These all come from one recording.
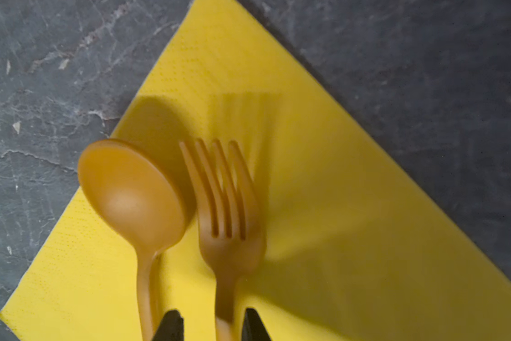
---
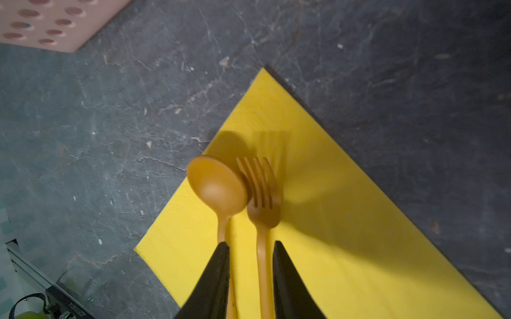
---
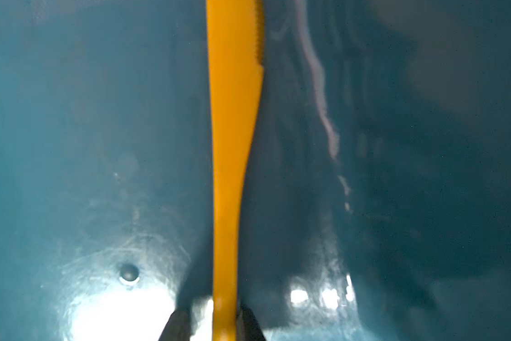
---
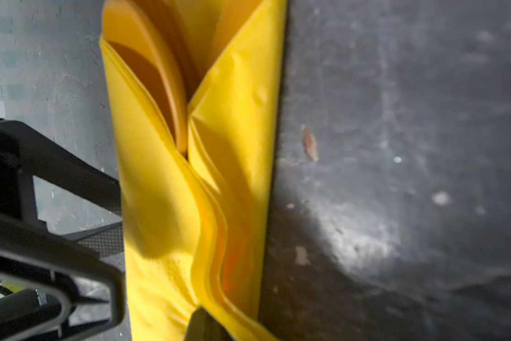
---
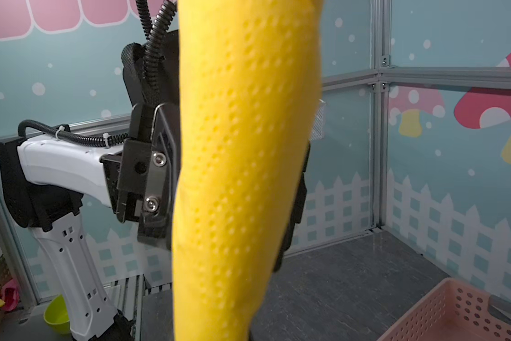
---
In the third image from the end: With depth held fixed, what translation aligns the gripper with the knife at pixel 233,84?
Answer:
1 centimeter to the right / 7 centimeters up
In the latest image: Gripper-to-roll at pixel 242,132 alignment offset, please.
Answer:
1 centimeter to the right / 7 centimeters up
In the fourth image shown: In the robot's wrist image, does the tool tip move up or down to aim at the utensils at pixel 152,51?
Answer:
up
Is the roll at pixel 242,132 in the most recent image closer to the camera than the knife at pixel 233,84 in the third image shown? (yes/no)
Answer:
yes
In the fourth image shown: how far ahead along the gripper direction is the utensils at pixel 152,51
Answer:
2 centimeters
